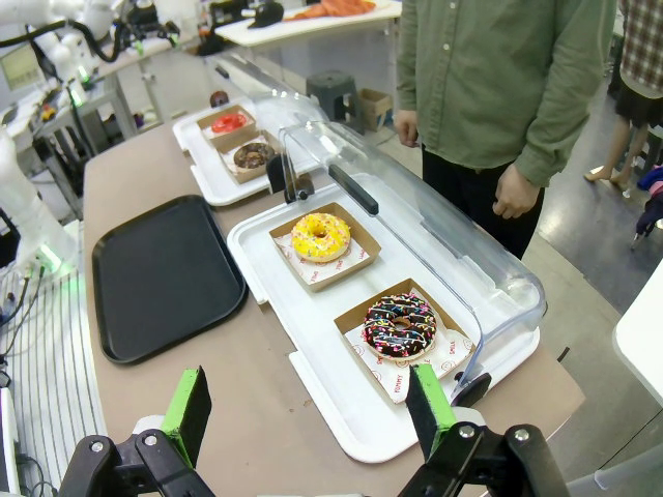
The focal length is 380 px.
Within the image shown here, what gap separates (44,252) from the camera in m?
0.810

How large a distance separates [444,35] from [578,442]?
1350mm

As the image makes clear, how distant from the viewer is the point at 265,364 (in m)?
0.488

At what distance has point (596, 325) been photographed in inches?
52.43

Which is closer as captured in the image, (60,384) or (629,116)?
(60,384)

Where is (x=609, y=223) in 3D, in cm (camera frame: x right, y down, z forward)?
(157.9, -18.7, 172.2)

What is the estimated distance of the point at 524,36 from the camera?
0.466m

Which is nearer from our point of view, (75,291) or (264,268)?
(264,268)

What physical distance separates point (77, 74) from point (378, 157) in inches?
110.29

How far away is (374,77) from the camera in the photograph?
3053mm

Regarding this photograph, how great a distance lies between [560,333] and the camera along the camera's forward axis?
1339mm

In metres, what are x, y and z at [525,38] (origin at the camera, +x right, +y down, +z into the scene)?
(0.306, -0.344, 0.468)

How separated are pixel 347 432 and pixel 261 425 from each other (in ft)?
0.372

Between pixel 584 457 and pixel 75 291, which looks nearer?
pixel 75 291

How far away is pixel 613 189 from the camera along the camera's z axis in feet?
6.247

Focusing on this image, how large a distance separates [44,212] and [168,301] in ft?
1.930

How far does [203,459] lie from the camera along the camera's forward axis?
0.400 meters

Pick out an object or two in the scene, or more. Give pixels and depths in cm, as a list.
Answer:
- empty black tray (164, 273): 61.6 cm
- sprinkled donut (399, 325): 46.2 cm
